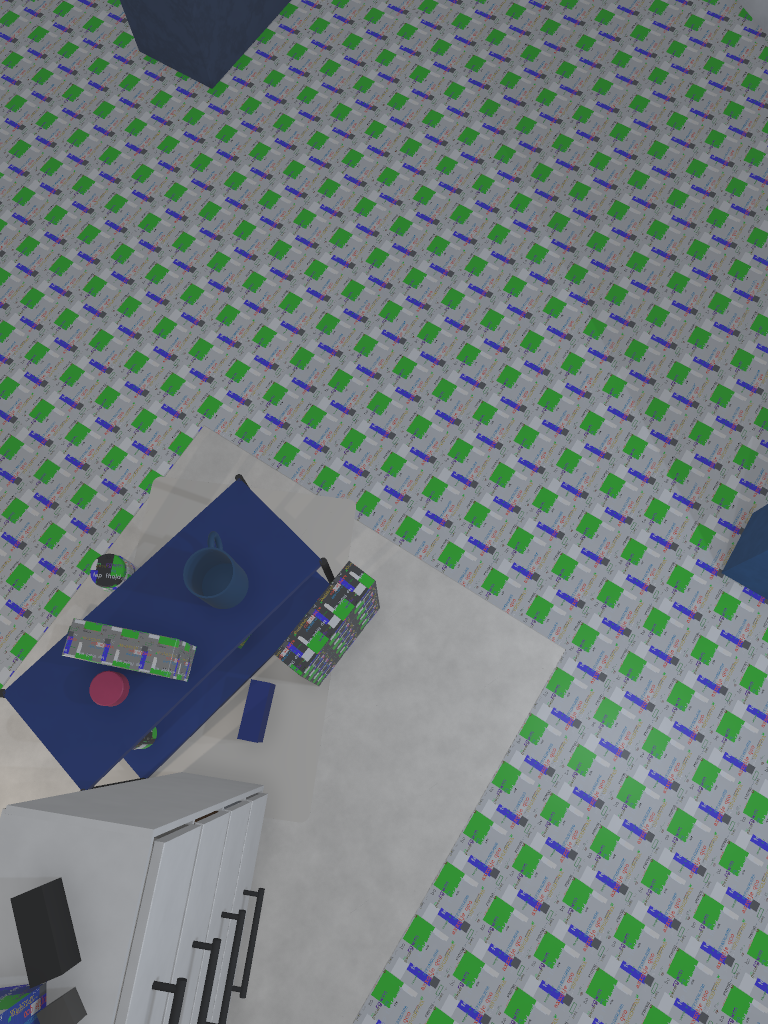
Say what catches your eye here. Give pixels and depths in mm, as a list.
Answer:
- block [45,932]: 690 mm
- box [129,649]: 1059 mm

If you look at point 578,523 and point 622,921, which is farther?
point 578,523

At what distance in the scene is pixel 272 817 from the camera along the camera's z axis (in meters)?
1.352

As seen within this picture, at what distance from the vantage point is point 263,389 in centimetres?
248.7

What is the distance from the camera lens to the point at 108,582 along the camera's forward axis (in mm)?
1353

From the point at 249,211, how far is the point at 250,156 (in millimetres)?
251

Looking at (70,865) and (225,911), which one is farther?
(225,911)

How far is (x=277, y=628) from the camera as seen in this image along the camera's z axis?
1.437 m

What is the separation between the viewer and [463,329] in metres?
2.538

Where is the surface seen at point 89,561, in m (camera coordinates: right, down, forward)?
(-0.943, 0.158, 2.324)

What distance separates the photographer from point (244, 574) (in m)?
1.171

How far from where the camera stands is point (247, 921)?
1.303m

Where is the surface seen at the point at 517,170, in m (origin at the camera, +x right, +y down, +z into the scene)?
(0.501, -1.282, 2.727)

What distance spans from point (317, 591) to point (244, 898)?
55.8 centimetres

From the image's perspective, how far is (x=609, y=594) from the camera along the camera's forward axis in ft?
7.410

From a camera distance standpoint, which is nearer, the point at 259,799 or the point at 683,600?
the point at 259,799

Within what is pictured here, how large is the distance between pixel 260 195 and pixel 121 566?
1.871m

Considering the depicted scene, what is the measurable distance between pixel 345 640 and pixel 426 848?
409 millimetres
